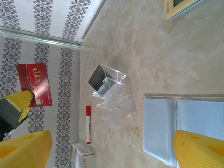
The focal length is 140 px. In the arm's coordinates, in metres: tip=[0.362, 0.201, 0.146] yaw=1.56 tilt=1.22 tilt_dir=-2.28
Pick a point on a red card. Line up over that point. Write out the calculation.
Red card: pixel (35, 84)
Where the gripper would land: (217, 127)
Offset right in the image ≈ -0.203 m
Offset up in the image ≈ 0.070 m
Image right, in the arm's axes = (cos(yaw), sin(yaw)) = (cos(1.56), sin(1.56)) = (0.011, 1.000)
Image up, in the arm's axes = (-sin(yaw), cos(yaw)) = (-1.000, 0.011)
Move = offset right × image right + offset up × image up = -0.203 × (0.011, 1.000) + 0.070 × (-1.000, 0.011) = (-0.072, -0.202) m
New position = tip + move = (0.362, 0.201) + (-0.072, -0.202) = (0.290, -0.001) m
Distance to move = √((-0.072)² + (-0.202)²) = 0.214 m
Lined up to begin with (within 0.02 m)? 0.214 ≥ 0.02, so no
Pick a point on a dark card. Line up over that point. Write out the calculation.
Dark card: pixel (98, 78)
Where the gripper would land: (217, 127)
Offset right in the image ≈ -0.225 m
Offset up in the image ≈ 0.100 m
Image right, in the arm's axes = (cos(yaw), sin(yaw)) = (cos(1.56), sin(1.56)) = (0.011, 1.000)
Image up, in the arm's axes = (-sin(yaw), cos(yaw)) = (-1.000, 0.011)
Move = offset right × image right + offset up × image up = -0.225 × (0.011, 1.000) + 0.100 × (-1.000, 0.011) = (-0.102, -0.224) m
New position = tip + move = (0.362, 0.201) + (-0.102, -0.224) = (0.260, -0.023) m
Distance to move = √((-0.102)² + (-0.224)²) = 0.246 m
Lined up to begin with (within 0.02 m)? 0.246 ≥ 0.02, so no
